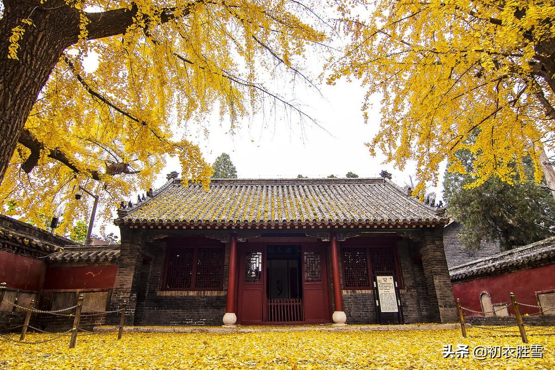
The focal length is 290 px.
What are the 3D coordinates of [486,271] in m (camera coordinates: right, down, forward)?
(8.10, 3.34, 11.36)

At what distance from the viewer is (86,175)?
6.84 m

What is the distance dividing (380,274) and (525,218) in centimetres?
1105

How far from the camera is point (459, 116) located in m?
6.53

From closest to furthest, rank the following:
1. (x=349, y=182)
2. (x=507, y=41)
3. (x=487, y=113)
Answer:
(x=507, y=41) → (x=487, y=113) → (x=349, y=182)

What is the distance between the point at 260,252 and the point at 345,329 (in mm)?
3596

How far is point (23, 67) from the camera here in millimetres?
2994

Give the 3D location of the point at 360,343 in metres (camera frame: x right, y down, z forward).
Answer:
(1.64, 3.12, 5.78)

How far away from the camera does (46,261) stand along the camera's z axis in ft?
30.0

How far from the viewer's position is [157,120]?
558 centimetres

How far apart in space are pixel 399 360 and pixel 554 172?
46.9 ft

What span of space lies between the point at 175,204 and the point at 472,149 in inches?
359

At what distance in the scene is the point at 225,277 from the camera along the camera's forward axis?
946 centimetres

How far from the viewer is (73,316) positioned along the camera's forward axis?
8312 millimetres

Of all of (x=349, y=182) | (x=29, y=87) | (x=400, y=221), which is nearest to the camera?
(x=29, y=87)

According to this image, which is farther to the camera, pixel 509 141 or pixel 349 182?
pixel 349 182

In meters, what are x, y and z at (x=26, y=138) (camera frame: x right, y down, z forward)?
(-5.12, -0.94, 5.98)

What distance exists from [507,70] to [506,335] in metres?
5.30

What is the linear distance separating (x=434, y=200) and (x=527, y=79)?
531cm

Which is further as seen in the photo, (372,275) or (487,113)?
(372,275)

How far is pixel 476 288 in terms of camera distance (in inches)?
484

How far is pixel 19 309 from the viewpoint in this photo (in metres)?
8.15

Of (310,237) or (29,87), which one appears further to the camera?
(310,237)
